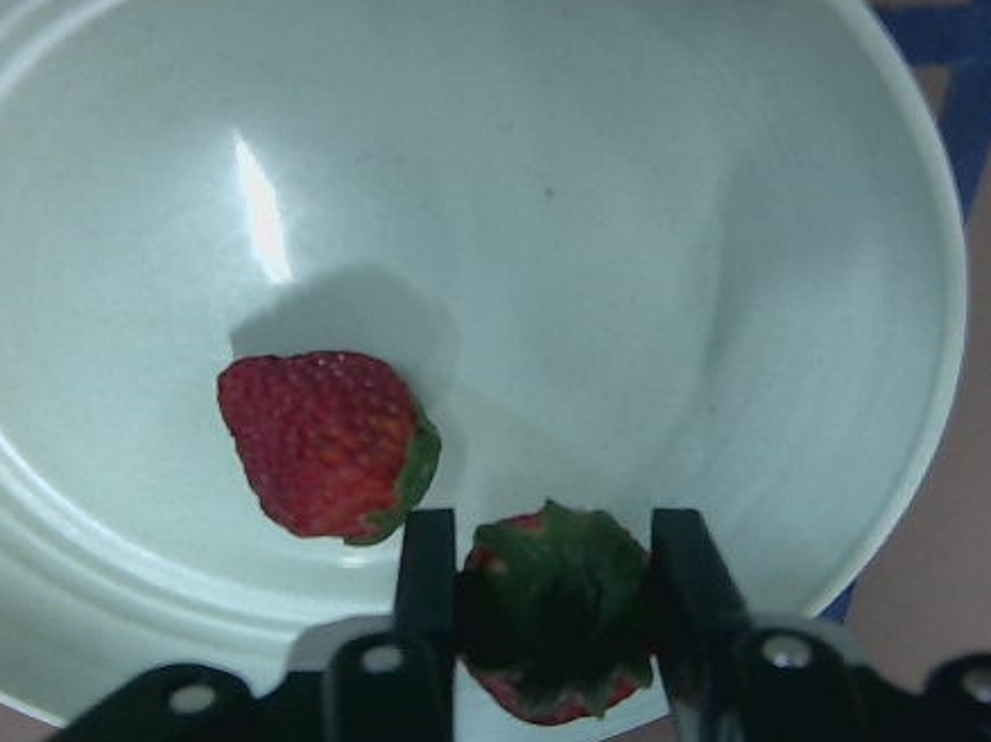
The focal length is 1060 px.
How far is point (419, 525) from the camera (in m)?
0.147
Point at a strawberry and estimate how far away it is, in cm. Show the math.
Position in the image: (335, 439)
Endpoints: (301, 356), (377, 542)
Span in the image = sqrt((377 - 301)^2 + (542 - 356)^2) = 201 px
Real span ≈ 3.4 cm
Distance from the camera = focal length * real span / span in the image = 1060 * 3.4 / 201 = 17.9 cm
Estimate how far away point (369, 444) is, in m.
0.171
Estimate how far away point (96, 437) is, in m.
0.191
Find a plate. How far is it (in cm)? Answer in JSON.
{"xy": [150, 78], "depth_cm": 15.4}
